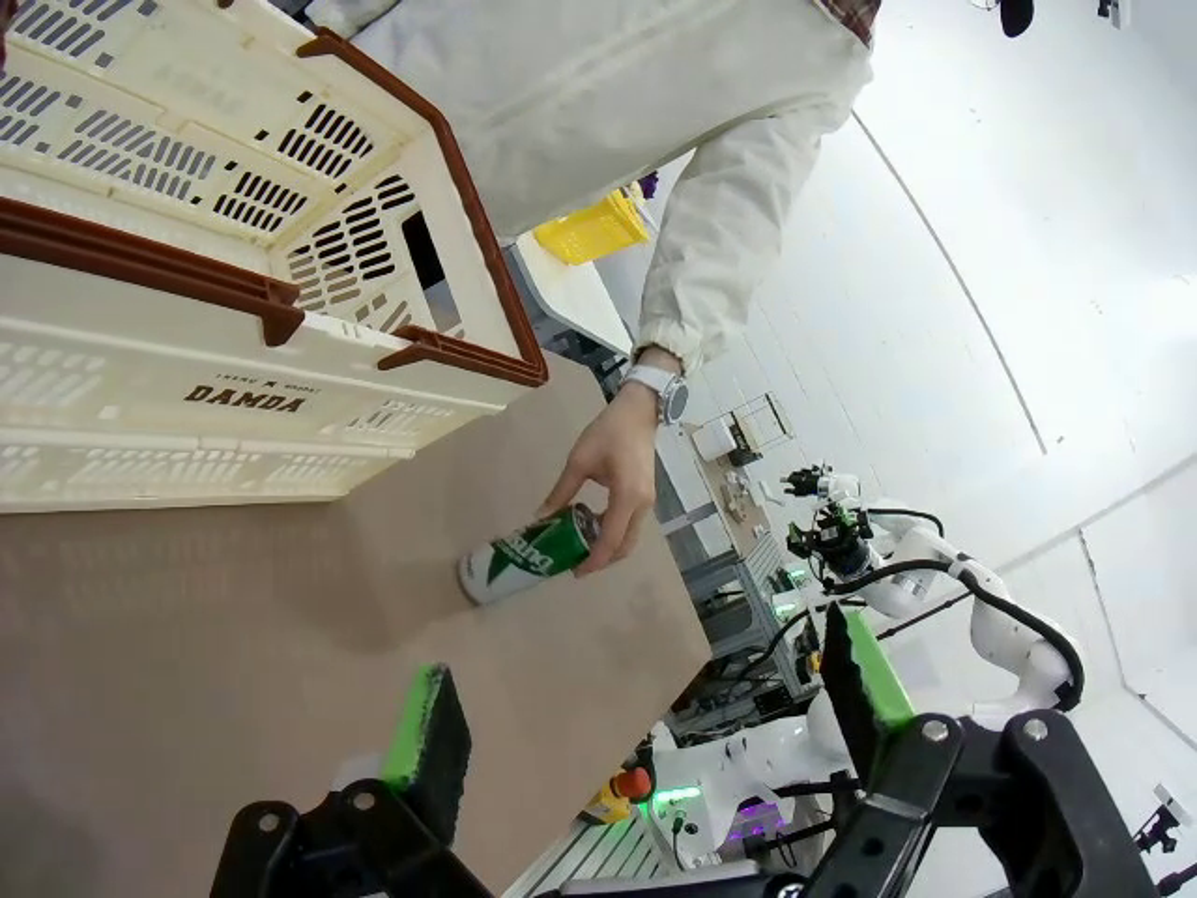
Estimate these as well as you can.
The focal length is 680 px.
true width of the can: 2 in
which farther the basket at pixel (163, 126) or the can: The can
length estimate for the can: 6 in
